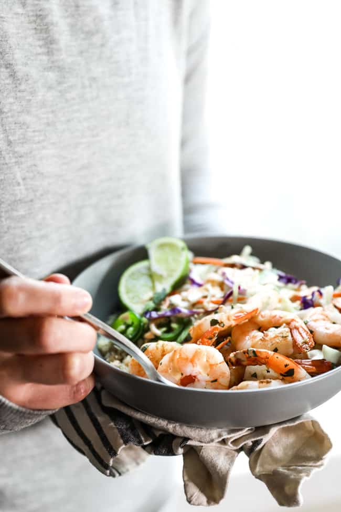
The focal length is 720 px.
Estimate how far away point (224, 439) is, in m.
0.530
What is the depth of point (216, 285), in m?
0.657
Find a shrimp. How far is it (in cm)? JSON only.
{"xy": [269, 362], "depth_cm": 52.8}
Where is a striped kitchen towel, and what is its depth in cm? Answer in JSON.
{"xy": [195, 445], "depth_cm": 53.2}
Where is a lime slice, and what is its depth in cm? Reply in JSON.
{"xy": [168, 262], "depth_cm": 68.3}
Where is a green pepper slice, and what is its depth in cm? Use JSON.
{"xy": [129, 325], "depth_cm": 61.7}
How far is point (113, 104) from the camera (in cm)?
66.8
